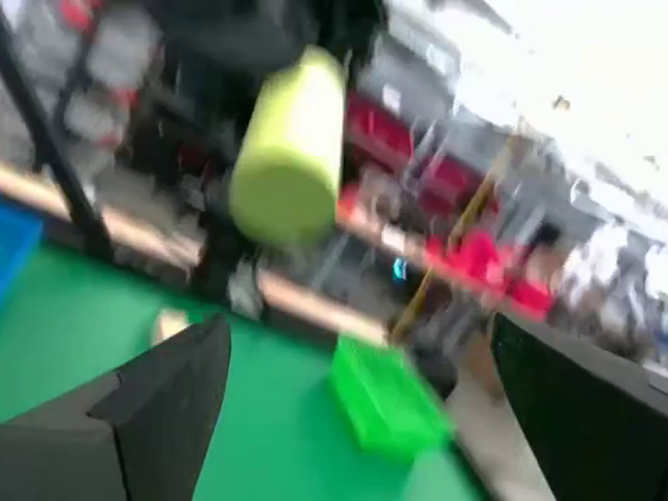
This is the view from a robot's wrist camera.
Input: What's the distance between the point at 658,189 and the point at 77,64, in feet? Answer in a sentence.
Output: The real-world distance between the point at 658,189 and the point at 77,64 is approximately 14 feet.
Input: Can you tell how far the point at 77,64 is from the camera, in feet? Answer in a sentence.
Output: The point at 77,64 sits 7 feet from the camera.
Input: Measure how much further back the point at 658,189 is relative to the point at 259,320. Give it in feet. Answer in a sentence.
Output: Along the depth axis, the point at 658,189 lies beyond the point at 259,320 by 10 feet.
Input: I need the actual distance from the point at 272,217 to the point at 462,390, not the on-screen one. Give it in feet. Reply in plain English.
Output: Straight-line distance, the point at 272,217 to the point at 462,390: 11 feet.
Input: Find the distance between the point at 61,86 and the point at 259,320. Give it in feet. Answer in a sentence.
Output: The point at 61,86 and the point at 259,320 are 7 feet apart.
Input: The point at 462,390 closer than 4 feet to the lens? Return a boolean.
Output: False
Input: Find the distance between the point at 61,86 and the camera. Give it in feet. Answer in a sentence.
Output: The point at 61,86 has a depth from the camera of 7 feet.
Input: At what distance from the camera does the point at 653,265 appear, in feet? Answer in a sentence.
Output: The point at 653,265 sits 12 feet from the camera.
